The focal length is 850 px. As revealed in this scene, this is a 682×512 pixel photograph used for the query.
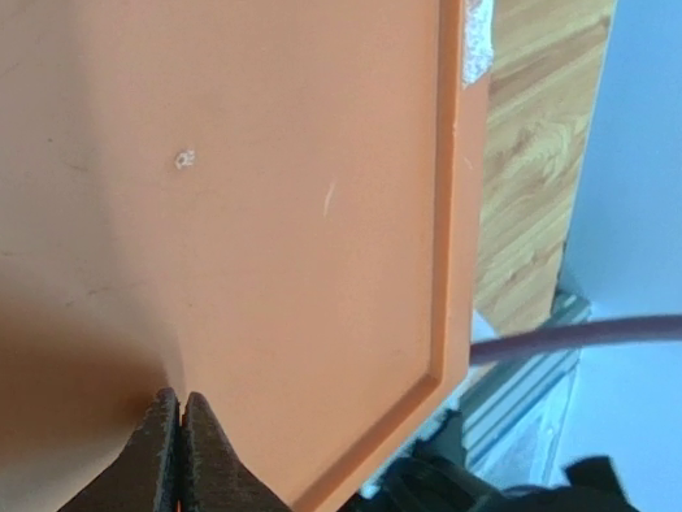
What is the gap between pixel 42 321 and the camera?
0.12m

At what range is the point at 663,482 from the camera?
83.9 cm

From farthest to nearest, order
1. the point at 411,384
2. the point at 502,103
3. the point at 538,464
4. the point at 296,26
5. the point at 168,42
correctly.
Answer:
the point at 538,464
the point at 502,103
the point at 411,384
the point at 296,26
the point at 168,42

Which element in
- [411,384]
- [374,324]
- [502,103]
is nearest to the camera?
[374,324]

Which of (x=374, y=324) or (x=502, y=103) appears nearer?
(x=374, y=324)

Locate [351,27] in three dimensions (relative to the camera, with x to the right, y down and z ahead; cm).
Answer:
(0.1, -3.9, 15.1)

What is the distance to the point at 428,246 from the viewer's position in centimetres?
20.9

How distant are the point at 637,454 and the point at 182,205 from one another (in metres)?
0.80

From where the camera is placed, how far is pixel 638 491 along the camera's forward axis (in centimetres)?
86.1

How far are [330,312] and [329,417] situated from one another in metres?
0.03

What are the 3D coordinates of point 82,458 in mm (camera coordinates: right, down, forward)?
(-43, 33, 133)

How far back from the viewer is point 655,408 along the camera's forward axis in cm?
81.0

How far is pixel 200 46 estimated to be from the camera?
0.12 m

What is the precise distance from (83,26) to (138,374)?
0.196 ft

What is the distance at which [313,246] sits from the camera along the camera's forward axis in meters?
0.17

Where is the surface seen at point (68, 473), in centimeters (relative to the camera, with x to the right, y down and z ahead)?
(-4.5, 3.6, 13.2)

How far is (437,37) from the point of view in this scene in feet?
0.57

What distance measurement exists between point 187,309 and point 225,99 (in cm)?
3.6

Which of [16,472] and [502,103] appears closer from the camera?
[16,472]

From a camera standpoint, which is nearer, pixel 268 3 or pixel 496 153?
pixel 268 3

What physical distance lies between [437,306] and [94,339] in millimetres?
116

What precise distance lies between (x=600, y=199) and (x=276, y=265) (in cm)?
62.6

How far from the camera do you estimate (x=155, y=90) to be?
11.8cm
